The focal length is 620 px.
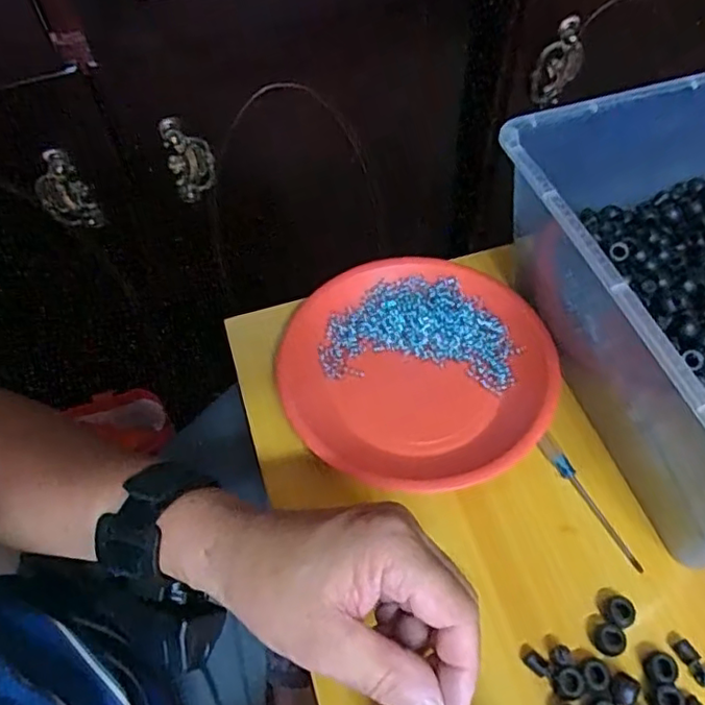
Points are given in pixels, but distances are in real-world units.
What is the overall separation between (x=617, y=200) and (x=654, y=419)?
0.627 feet

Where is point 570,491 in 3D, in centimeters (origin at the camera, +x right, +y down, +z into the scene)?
(14.6, 9.3, 41.7)

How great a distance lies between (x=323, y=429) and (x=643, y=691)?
0.817ft

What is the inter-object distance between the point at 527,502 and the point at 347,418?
0.451 ft

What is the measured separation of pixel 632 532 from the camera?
0.412m

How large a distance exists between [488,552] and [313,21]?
1.441 feet

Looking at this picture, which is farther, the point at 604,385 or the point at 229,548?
the point at 604,385

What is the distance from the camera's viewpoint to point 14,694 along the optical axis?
0.946ft

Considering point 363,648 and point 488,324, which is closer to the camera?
point 363,648

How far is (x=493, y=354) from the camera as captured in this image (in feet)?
1.546

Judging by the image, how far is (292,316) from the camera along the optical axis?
19.55 inches

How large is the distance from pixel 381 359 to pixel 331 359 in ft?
0.129

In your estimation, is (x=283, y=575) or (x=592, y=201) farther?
(x=592, y=201)

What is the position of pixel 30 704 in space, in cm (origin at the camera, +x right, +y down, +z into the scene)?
(-15.0, 16.5, 29.2)

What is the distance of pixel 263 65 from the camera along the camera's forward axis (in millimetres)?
541

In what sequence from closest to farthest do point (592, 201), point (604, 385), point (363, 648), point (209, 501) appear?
point (363, 648) → point (209, 501) → point (604, 385) → point (592, 201)

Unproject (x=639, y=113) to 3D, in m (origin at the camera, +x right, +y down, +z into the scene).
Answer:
(0.201, -0.168, 0.437)

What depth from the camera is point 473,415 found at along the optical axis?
45.2cm

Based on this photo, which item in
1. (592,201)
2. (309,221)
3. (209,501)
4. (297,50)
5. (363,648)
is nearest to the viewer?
(363,648)

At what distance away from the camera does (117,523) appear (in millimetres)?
304

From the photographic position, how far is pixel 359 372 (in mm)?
479

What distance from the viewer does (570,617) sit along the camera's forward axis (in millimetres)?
376

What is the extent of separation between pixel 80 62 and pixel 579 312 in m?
0.432
